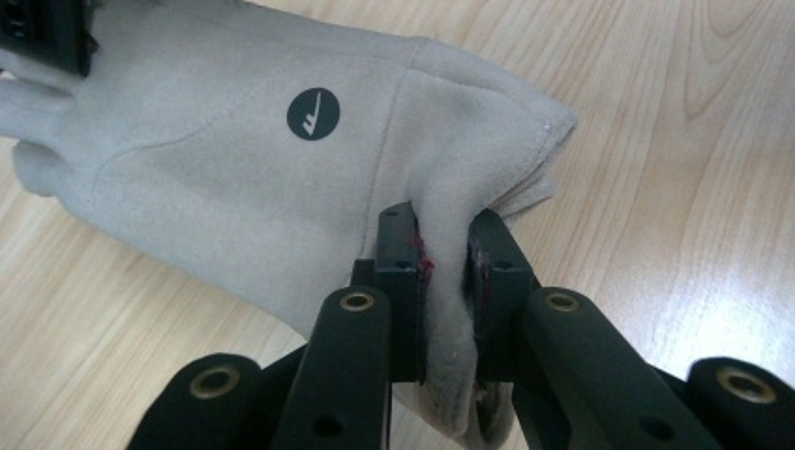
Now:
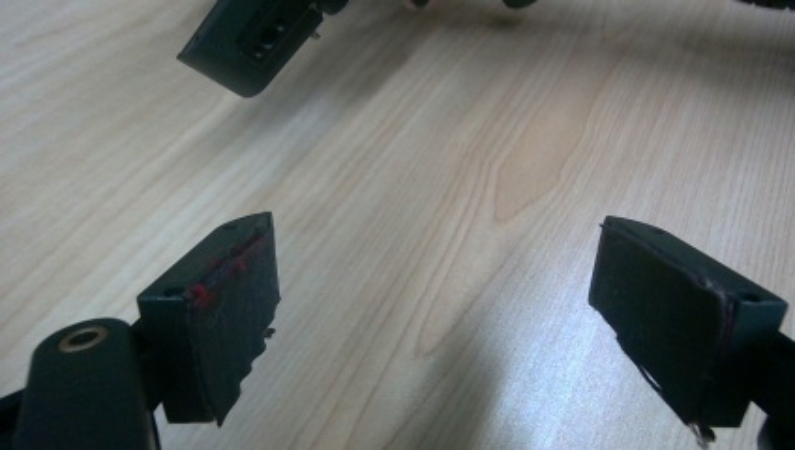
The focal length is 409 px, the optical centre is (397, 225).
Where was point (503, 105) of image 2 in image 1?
[575, 245]
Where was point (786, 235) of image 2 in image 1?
out of view
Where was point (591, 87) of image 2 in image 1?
[682, 192]
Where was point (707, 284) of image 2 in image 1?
on the gripper
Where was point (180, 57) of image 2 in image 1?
moved
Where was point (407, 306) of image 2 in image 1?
out of view
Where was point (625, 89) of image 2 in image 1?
[729, 184]
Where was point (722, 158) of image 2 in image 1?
out of view
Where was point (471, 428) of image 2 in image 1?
out of view
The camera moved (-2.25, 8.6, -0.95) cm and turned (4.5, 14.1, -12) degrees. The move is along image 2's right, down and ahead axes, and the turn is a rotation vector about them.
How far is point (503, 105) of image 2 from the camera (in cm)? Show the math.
Same point in image 1: (575, 245)
Lens distortion: small
Without the rotation = (575, 245) rotated by (-4.5, -14.1, 12) degrees = (456, 299)
Parallax in y = 299 − 105 = 194 px
Pixels from centre = 299 − 225 = 74 px
Depth = (focal length × move down − pixels from centre × move ahead) ÷ parallax = (409 × 8.6 − 74 × (-0.95)) ÷ 194 = (3517.4 − (-70.3)) ÷ 194 = 3587.7 ÷ 194 = 18.5 cm
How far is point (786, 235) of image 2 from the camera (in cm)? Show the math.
Same point in image 1: out of view, so can't triangulate
Depth ≈ 16.0 cm
